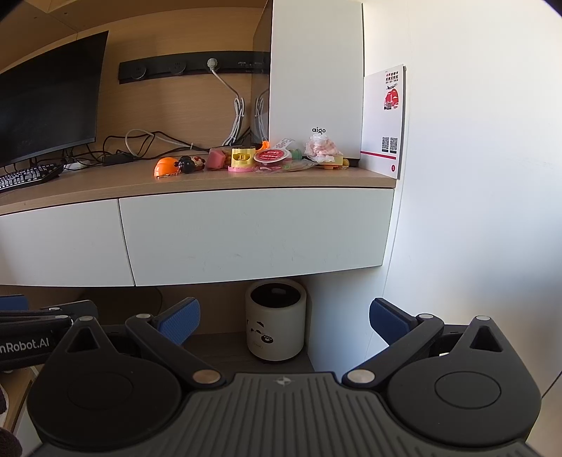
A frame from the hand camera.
| extra camera distance the white wall at 474,176 compared to the point at 505,174 | 0.05 meters. |
| the point at 194,152 depth | 0.86 meters. |
| the point at 232,96 depth value | 0.81 meters. |
| the point at 205,218 depth (from camera) | 0.39 meters. |
| farther item, the point at 272,196 vs the point at 201,74 | The point at 201,74. |
